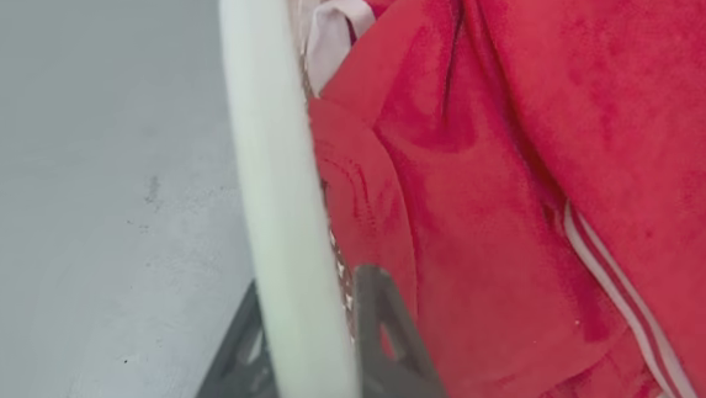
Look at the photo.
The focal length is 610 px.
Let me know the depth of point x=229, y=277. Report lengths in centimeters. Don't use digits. Forty-four centimetres.
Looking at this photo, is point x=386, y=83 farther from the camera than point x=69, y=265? No.
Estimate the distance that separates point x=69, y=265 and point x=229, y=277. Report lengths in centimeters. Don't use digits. Twelve centimetres.
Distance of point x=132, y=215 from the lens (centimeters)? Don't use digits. Forty-four centimetres.
